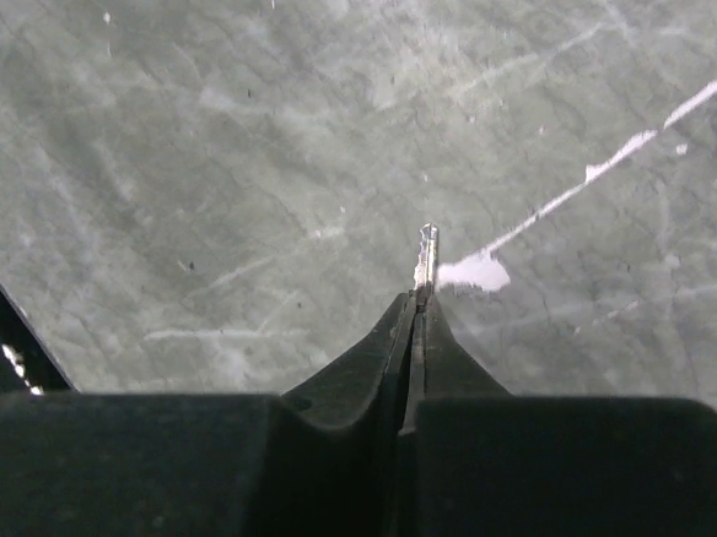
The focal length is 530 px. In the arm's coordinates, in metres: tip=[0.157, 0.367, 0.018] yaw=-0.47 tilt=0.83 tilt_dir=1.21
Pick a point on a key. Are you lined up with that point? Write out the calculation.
Key: pixel (427, 256)
Where the gripper would land if lowered vertically: (420, 302)
Offset right in the picture: about 0.002 m
Offset up in the picture: about 0.014 m
Picture right, in the arm's axes = (cos(yaw), sin(yaw)) = (cos(-0.47), sin(-0.47)) = (0.892, -0.453)
Picture up, in the arm's axes = (-sin(yaw), cos(yaw)) = (0.453, 0.892)
Move = offset right * picture right + offset up * picture up = 0.002 * (0.892, -0.453) + 0.014 * (0.453, 0.892) = (0.008, 0.012) m
Target = tip + move = (0.157, 0.367) + (0.008, 0.012) = (0.165, 0.379) m
Distance to move = sqrt(0.008^2 + 0.012^2) = 0.014 m
Lined up (within 0.02 m)? 0.014 < 0.02, so yes
